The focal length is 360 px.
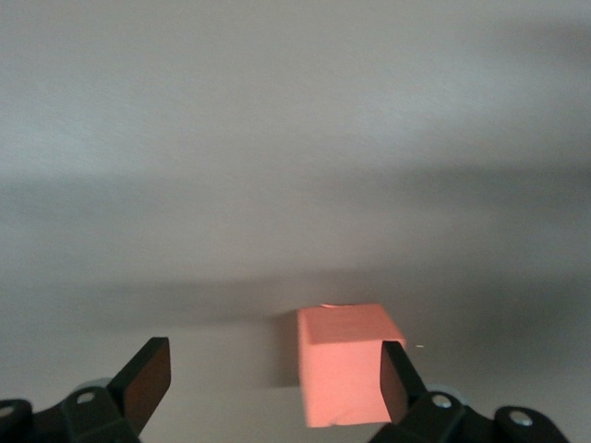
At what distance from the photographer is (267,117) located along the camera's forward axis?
0.817ft

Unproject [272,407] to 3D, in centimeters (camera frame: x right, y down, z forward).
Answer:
(-2.1, 14.7, 28.7)

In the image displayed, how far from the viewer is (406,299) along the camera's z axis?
281 mm

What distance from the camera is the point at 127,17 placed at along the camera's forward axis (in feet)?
0.758

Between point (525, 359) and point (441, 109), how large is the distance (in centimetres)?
22.0

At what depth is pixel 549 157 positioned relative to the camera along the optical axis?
27.1cm

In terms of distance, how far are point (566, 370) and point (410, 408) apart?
0.286 m

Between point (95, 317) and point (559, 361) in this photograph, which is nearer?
point (95, 317)

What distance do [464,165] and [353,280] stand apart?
12.0cm

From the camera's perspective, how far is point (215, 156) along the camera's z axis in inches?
9.88

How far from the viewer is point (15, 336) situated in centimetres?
26.1

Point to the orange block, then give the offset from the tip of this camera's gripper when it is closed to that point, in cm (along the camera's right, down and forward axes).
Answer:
[343,374], offset (3.8, 2.9, 5.4)

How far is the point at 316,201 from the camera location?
262 millimetres

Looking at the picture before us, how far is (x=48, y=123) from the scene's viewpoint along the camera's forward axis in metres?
0.238

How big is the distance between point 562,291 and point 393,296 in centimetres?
14.3

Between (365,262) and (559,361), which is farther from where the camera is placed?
(559,361)

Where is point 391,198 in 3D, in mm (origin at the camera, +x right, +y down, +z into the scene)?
(69, -20, 266)

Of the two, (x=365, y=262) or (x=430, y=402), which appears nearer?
(x=430, y=402)
